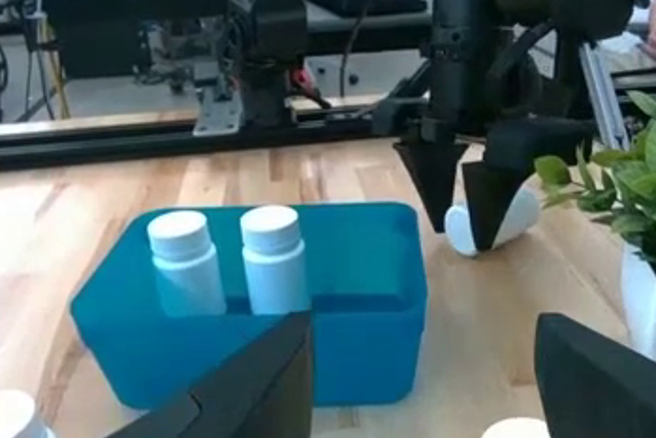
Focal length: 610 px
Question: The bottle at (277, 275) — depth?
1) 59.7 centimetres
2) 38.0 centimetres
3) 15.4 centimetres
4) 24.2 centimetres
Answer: 2

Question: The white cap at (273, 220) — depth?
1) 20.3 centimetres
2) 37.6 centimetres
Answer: 2

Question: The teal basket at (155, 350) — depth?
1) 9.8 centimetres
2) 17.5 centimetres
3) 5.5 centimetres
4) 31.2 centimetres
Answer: 4

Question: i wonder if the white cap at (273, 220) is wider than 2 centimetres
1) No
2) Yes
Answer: 2

